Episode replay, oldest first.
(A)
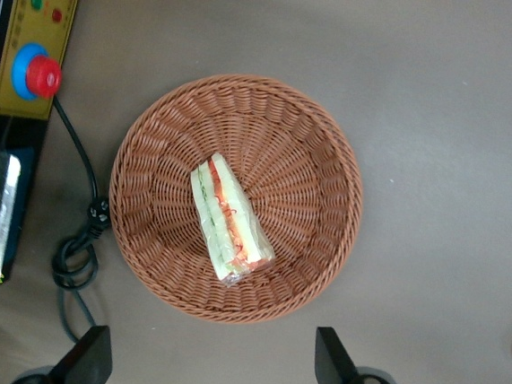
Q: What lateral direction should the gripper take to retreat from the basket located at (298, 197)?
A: left
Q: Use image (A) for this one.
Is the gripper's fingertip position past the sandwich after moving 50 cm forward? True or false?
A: true
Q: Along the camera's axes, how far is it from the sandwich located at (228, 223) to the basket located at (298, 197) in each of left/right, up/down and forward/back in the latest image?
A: 8.5 cm right / 3.2 cm up / 7.4 cm forward
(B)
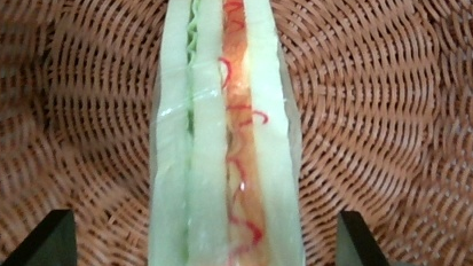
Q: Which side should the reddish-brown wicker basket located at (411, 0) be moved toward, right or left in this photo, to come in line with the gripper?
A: left
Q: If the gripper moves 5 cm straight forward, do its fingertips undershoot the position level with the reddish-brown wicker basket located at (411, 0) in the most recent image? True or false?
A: true
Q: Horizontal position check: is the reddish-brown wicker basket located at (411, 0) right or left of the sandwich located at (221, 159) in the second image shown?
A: right
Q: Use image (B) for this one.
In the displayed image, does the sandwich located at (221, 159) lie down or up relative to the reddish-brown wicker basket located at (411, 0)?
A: down
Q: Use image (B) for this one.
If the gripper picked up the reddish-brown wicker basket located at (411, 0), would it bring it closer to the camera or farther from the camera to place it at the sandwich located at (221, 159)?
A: closer
